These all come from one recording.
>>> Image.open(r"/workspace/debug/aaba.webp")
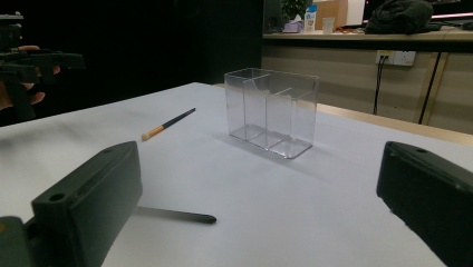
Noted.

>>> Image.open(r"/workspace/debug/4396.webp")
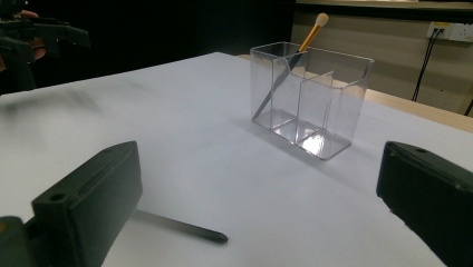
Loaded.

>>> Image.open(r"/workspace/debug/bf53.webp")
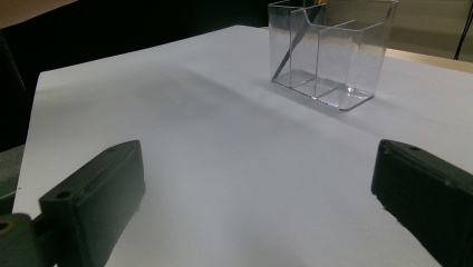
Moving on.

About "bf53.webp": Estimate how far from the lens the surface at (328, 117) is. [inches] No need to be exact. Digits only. 10
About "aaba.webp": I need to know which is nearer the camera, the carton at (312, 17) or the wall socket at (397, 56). wall socket
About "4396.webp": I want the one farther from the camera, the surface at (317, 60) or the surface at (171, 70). surface at (171, 70)
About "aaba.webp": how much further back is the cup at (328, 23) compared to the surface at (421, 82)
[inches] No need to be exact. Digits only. 13
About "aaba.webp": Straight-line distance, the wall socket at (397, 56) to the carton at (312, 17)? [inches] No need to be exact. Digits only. 29
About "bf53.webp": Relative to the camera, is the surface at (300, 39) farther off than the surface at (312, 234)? Yes
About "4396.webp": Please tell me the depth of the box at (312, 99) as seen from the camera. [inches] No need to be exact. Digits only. 10
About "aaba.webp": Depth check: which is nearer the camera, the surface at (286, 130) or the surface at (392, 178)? surface at (392, 178)
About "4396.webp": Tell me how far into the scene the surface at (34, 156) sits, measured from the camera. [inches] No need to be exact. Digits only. 11
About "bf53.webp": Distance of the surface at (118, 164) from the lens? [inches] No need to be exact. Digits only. 3
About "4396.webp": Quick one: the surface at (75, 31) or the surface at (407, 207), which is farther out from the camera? surface at (75, 31)
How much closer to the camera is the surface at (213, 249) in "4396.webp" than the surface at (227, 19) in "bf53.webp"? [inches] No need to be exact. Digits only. 34
